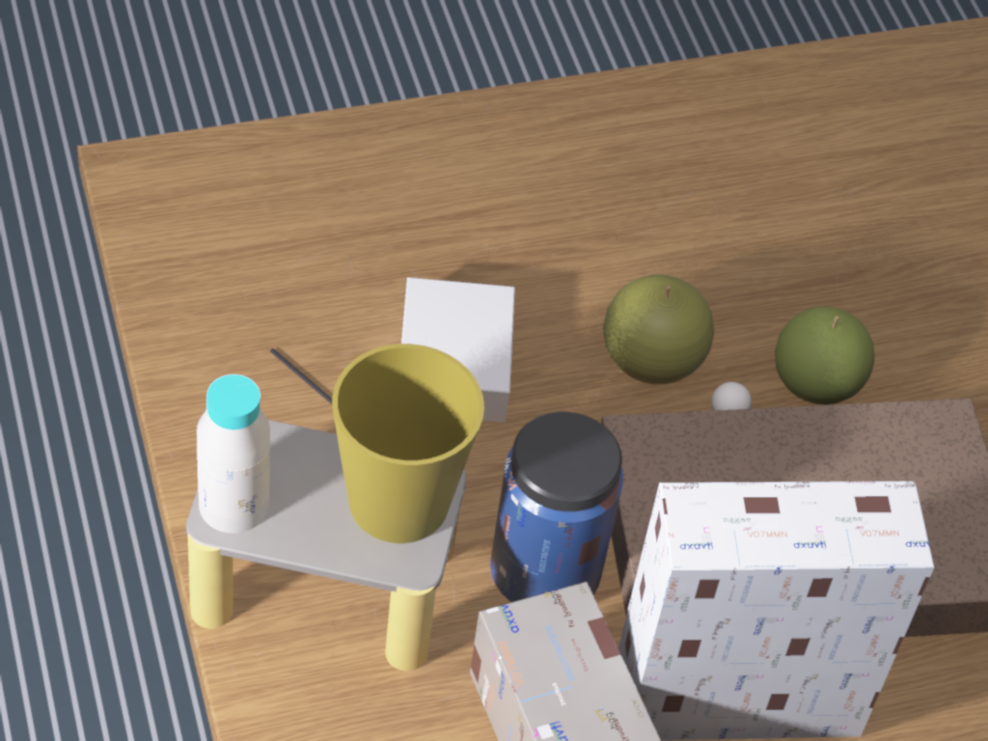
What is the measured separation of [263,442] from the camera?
132.7 centimetres

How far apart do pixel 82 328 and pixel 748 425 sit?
1.183m

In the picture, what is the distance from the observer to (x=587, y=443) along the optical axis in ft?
4.569

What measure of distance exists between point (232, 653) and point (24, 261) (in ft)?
4.073

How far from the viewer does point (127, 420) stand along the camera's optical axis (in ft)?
8.069

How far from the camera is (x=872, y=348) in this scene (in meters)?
1.568

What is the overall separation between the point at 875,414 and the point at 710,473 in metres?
0.128

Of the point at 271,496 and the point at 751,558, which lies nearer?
the point at 751,558

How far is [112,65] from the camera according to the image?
278.1cm

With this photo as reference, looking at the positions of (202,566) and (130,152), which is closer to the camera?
(202,566)

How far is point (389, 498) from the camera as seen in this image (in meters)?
1.336

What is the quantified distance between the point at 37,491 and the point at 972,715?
122.5 cm

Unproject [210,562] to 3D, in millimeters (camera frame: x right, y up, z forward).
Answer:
(-170, -115, 1382)

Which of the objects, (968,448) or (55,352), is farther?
(55,352)

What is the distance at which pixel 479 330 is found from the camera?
5.128 ft

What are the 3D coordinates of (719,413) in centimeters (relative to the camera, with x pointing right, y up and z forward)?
(15.0, -2.9, 153.1)

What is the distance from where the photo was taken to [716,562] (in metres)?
1.270

